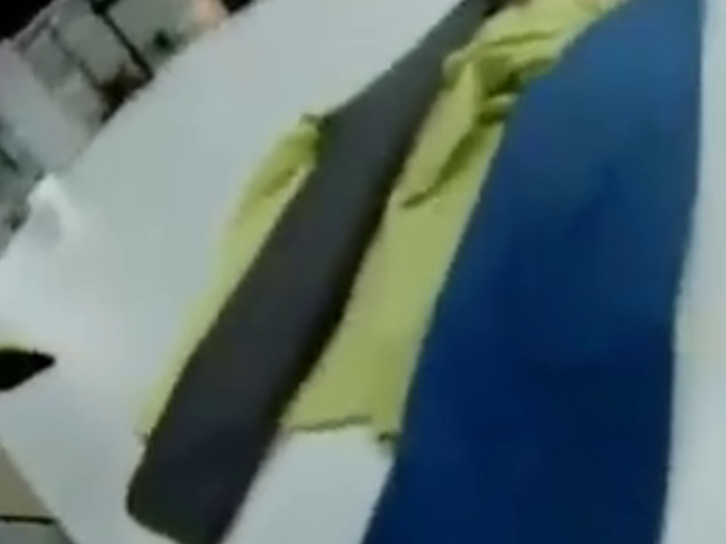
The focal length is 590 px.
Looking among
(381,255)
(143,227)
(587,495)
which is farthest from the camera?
(143,227)

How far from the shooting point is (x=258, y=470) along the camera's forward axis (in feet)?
0.748

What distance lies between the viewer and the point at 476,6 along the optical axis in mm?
431

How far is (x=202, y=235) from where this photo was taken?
0.441m

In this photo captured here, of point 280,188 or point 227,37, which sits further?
point 227,37

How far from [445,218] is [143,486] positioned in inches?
7.51

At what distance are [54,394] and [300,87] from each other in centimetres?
35.2

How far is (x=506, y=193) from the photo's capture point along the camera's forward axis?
0.203m

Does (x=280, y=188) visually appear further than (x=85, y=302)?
No

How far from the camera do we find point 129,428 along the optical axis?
322mm

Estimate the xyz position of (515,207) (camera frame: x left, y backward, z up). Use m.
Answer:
(-0.051, -0.199, 0.023)

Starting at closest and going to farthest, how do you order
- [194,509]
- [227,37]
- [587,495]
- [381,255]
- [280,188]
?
[587,495] < [194,509] < [381,255] < [280,188] < [227,37]

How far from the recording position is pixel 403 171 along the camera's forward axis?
0.309 m

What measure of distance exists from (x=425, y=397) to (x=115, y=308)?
1.219ft

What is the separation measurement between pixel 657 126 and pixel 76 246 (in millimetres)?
744

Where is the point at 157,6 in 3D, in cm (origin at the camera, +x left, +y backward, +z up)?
(264.9, -634.8, 323.1)

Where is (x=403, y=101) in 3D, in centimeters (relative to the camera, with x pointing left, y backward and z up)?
(-1.9, -35.3, 10.3)

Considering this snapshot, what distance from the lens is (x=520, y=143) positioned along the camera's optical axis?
217 millimetres

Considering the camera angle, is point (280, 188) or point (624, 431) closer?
point (624, 431)

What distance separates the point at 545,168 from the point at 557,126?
26 mm

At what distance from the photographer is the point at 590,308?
16.6cm

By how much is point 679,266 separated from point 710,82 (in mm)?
135

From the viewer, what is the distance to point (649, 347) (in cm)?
15.0
